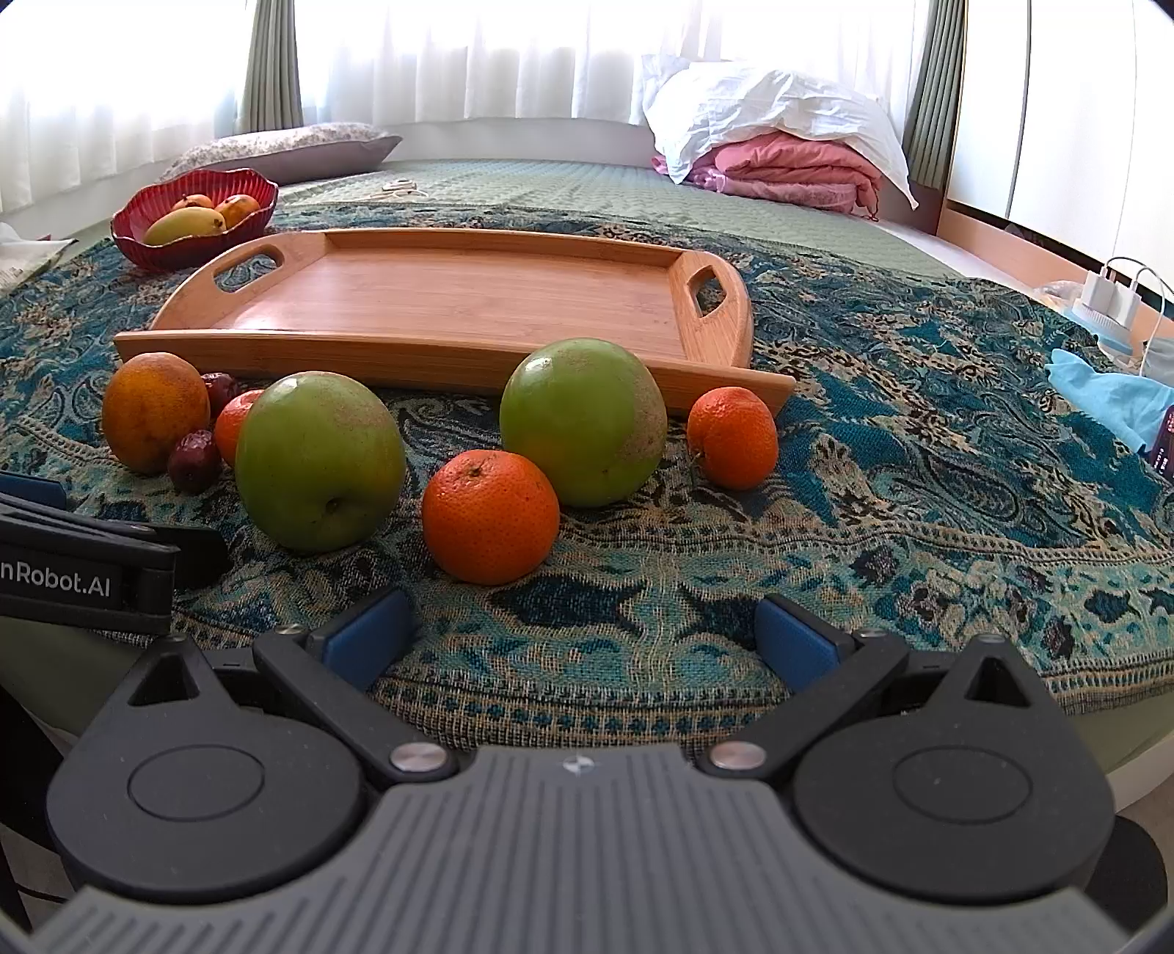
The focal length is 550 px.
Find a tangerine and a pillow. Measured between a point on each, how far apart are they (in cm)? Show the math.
Tangerine: at (489, 515), depth ≈ 14.5 cm
Pillow: at (287, 147), depth ≈ 109.0 cm
Difference across the image ≈ 112.6 cm
Depth difference = 109.0 - 14.5 = 94.5 cm
Distance = √(difference across the image² + depth difference²) = √(112.6² + 94.5²) = 147.0 cm
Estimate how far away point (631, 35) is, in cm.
128.5
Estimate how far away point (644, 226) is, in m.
0.615
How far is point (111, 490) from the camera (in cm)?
16.3
